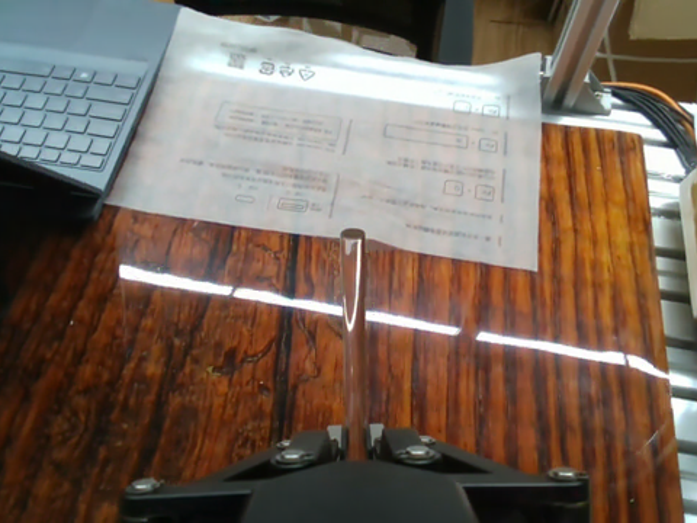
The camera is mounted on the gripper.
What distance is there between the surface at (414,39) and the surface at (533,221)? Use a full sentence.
Taking depth into account, the surface at (414,39) and the surface at (533,221) are 0.770 m apart.
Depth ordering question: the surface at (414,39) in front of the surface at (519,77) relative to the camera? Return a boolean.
false
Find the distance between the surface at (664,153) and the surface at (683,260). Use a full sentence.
A straight line from the surface at (664,153) to the surface at (683,260) would be 0.112 m long.
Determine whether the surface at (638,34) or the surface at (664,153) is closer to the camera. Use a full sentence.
Between the surface at (638,34) and the surface at (664,153), the one closer to the camera is the surface at (664,153).
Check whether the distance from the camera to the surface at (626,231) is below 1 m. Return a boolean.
true
